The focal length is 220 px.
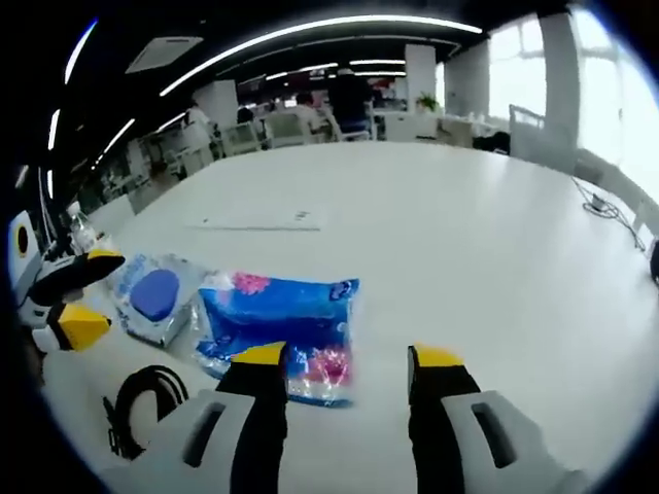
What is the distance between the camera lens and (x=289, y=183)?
0.434 meters

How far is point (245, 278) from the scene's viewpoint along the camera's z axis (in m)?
0.199

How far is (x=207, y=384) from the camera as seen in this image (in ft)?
0.410

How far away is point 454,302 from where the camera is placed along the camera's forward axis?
173 millimetres

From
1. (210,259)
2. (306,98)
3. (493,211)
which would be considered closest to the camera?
(210,259)

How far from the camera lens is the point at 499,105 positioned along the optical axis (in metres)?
2.244

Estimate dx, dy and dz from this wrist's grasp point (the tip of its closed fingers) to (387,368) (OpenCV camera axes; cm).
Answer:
(2.0, 2.9, 0.8)

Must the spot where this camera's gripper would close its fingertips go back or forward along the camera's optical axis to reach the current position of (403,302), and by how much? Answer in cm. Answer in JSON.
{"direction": "forward", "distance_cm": 5.4}

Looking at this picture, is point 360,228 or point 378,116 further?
point 378,116

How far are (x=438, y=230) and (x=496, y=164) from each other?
499 mm

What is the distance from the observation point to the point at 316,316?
0.444 ft

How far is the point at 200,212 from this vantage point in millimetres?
386

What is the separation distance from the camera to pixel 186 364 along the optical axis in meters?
0.137

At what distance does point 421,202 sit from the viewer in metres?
0.321

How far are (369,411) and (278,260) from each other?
0.181 metres

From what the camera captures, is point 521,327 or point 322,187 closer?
point 521,327

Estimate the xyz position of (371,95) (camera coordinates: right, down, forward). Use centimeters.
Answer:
(30.9, -171.4, 195.1)

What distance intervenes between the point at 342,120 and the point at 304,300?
227.5 centimetres

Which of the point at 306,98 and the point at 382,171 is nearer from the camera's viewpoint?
the point at 382,171

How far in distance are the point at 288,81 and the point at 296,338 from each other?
11.107ft

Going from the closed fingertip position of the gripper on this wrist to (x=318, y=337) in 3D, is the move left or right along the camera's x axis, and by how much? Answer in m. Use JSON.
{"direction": "left", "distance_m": 0.028}

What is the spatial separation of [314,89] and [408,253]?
3197 millimetres

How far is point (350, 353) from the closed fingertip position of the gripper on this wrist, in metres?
0.022

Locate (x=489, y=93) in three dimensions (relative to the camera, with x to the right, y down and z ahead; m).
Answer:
(2.583, -2.775, 2.411)

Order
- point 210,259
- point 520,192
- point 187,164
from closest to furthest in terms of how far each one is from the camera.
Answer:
point 210,259, point 520,192, point 187,164

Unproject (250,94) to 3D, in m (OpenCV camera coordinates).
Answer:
(-1.423, -2.400, 2.487)

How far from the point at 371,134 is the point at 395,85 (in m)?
3.311
